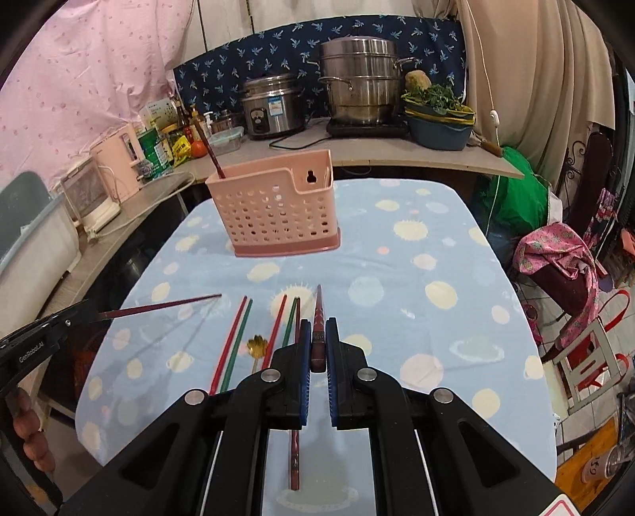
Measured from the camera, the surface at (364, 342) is 27 centimetres away.
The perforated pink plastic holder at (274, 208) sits 35 centimetres from the camera.
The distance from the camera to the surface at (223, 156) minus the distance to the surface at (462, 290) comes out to 51 centimetres.
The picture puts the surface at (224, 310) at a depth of 33 centimetres.
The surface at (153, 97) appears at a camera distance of 81 centimetres.
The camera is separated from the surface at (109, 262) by 56 centimetres.
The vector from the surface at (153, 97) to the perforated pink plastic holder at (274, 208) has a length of 120 centimetres.
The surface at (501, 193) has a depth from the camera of 68 centimetres.
